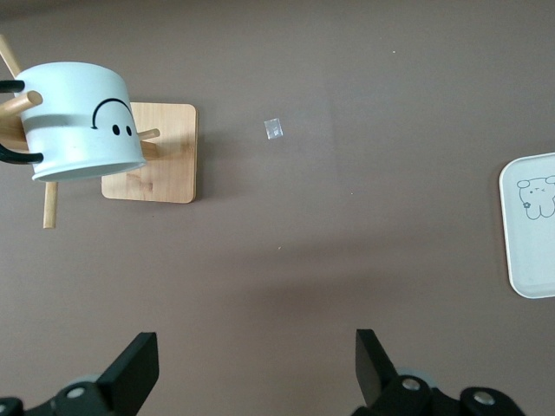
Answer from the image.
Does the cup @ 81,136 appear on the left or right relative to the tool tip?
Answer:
Left
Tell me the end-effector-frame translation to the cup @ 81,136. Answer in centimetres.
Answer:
15.2 centimetres to the left, 11.4 centimetres up, 11.9 centimetres forward
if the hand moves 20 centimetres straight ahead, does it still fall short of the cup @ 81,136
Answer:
No
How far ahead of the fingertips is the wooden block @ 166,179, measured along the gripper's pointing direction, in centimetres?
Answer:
40.0 centimetres
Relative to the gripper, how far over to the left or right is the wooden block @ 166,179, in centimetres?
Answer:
17.8 centimetres to the left
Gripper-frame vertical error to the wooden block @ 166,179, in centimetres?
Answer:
8.0 centimetres up
